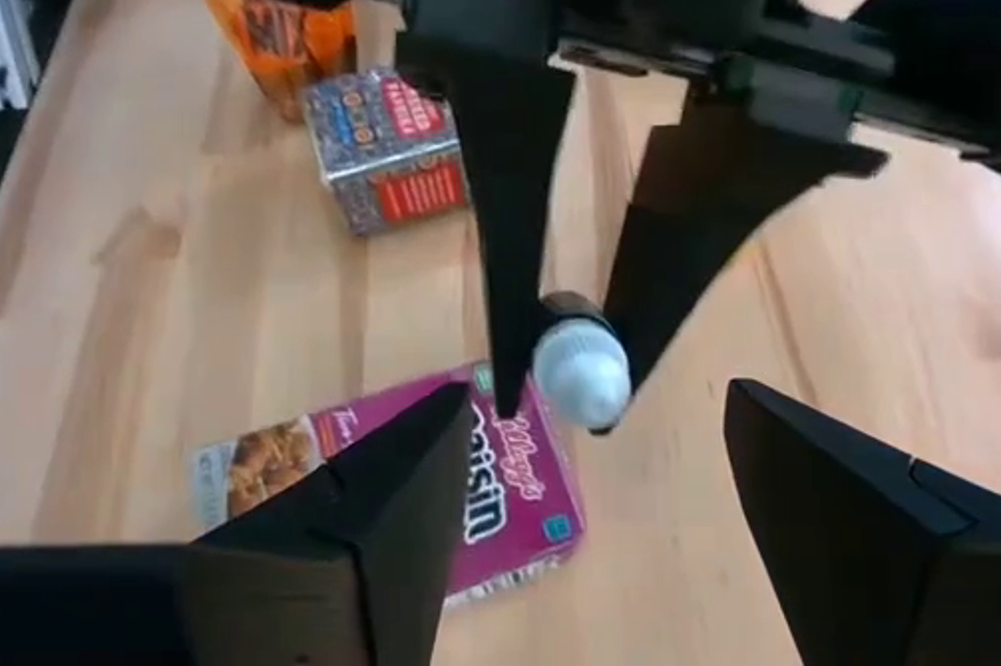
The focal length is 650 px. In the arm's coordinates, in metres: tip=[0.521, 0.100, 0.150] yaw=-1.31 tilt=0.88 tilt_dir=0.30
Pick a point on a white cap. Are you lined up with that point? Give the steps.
White cap: at (580, 354)
Spot straight below the gripper: (614, 431)
Gap right in the image ≈ -0.005 m
Gap up in the image ≈ 0.012 m
Image right, in the arm's axes = (cos(yaw), sin(yaw)) = (cos(-1.31), sin(-1.31)) = (0.258, -0.966)
Image up, in the arm's axes = (-sin(yaw), cos(yaw)) = (0.966, 0.258)
Move = gap right × image right + gap up × image up = -0.005 × (0.258, -0.966) + 0.012 × (0.966, 0.258) = (0.010, 0.008) m
Goal = tip + move = (0.521, 0.100) + (0.010, 0.008) = (0.531, 0.108) m
Distance to move = √(0.010² + 0.008²) = 0.013 m
Lined up (within 0.02 m)? 0.013 < 0.02, so yes
